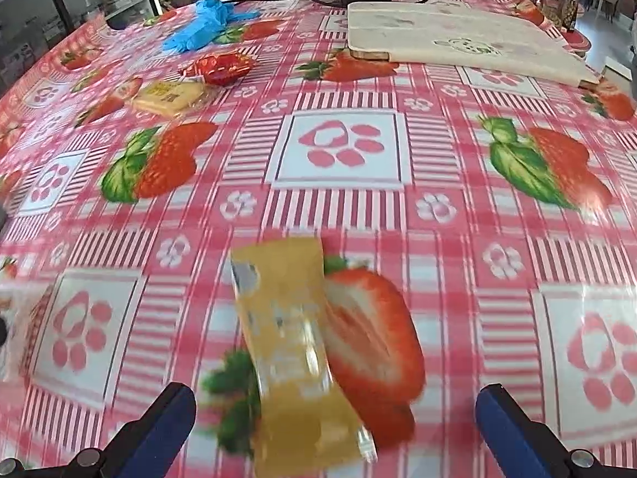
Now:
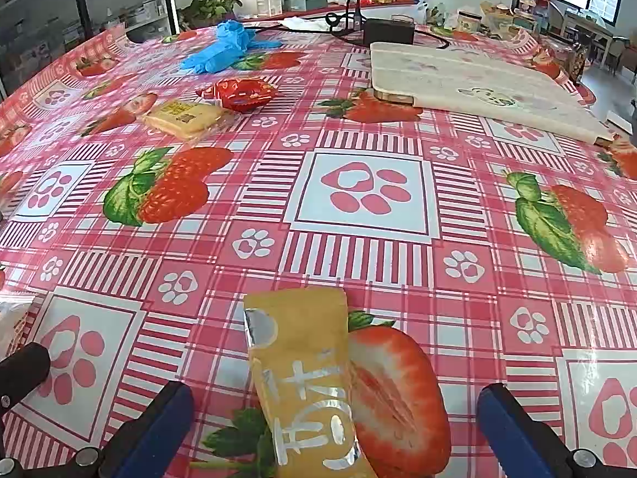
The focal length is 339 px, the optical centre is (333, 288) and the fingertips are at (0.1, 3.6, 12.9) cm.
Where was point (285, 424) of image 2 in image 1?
[267, 360]
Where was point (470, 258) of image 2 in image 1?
[442, 200]
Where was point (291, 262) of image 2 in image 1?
[272, 218]
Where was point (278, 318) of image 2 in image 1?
[261, 268]
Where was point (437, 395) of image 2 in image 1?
[410, 328]
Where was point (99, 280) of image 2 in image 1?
[103, 256]
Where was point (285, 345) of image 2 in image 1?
[267, 292]
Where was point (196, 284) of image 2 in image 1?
[189, 247]
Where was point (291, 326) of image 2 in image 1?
[273, 274]
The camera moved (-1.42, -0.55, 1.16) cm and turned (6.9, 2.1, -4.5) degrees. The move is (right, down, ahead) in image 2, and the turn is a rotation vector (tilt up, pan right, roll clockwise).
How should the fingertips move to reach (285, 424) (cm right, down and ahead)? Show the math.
Same point in image 1: (267, 360)
Lens distortion: small
Corrected for the turn = (267, 360) rotated by (-6.9, -2.1, 4.5) degrees = (244, 399)
Shift in x = 244 - 285 = -41 px
Pixels from centre = 244 - 333 = -89 px
Depth = (focal length * move right - pixels from centre * move ahead) / shift = (339 * (-1.42) - (-89) * 1.16) / (-41) = (-481.38 - (-103.24)) / (-41) = -378.14 / (-41) = 9.2 cm
Right of the camera ≈ -1.4 cm
Down from the camera ≈ 4.0 cm
Offset = (right, down, depth) - fingertips = (-1.4, 4.0, 9.2) - (0.1, 3.6, 12.9) = (-1.5, 0.4, -3.7) cm
Between the fingers? maybe
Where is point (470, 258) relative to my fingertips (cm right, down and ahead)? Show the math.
Same point in image 1: (442, 200)
Lens distortion: small
Corrected for the turn = (442, 200) rotated by (-6.9, -2.1, 4.5) degrees = (431, 251)
Shift in x = 431 - 470 = -39 px
Pixels from centre = 431 - 333 = 98 px
Depth = (focal length * move right - pixels from centre * move ahead) / shift = (339 * (-1.42) - 98 * 1.16) / (-39) = (-481.38 - 113.68) / (-39) = -595.06 / (-39) = 15.3 cm
Right of the camera ≈ 6.6 cm
Down from the camera ≈ -1.4 cm
Offset = (right, down, depth) - fingertips = (6.6, -1.4, 15.3) - (0.1, 3.6, 12.9) = (6.5, -5.0, 2.4) cm
Between the fingers? no
